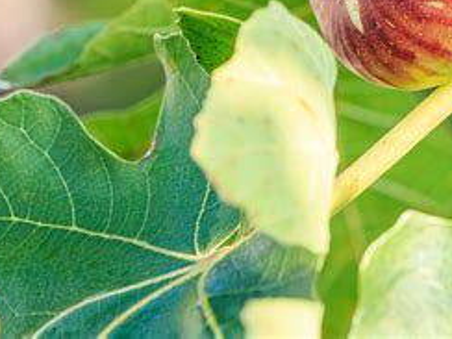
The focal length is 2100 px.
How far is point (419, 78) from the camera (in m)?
0.393
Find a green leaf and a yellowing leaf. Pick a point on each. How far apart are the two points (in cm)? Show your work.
Green leaf: at (141, 25), depth: about 52.2 cm
Yellowing leaf: at (273, 128), depth: about 34.9 cm
Difference across the image: about 4.2 cm
Depth difference = 52.2 - 34.9 = 17.3 cm
Distance = sqrt(difference across the image^2 + depth difference^2) = sqrt(4.2^2 + 17.3^2) = 17.8 cm
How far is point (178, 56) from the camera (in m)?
0.417
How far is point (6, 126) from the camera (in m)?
0.432
